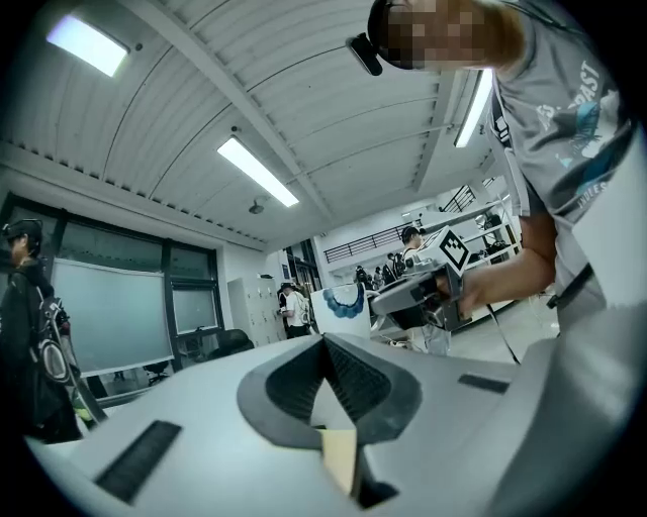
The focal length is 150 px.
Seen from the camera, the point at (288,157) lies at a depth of 147 cm.
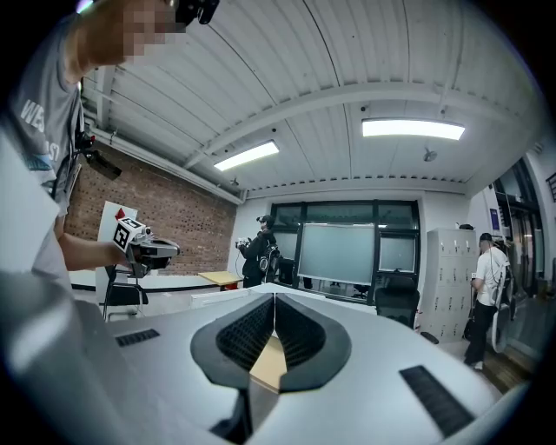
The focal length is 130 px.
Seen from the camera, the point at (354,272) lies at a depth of 253 cm.
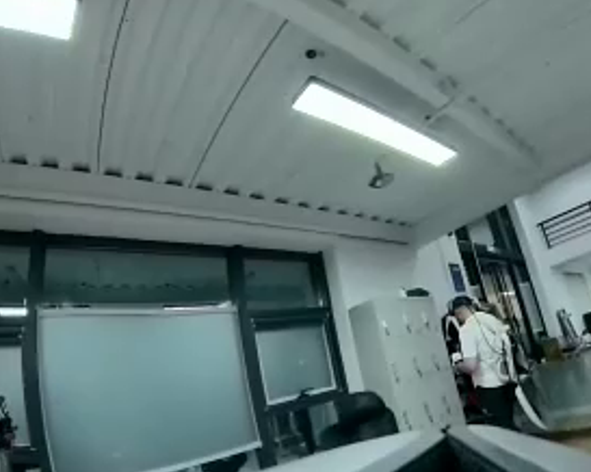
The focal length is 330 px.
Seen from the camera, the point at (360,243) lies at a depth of 384 cm.
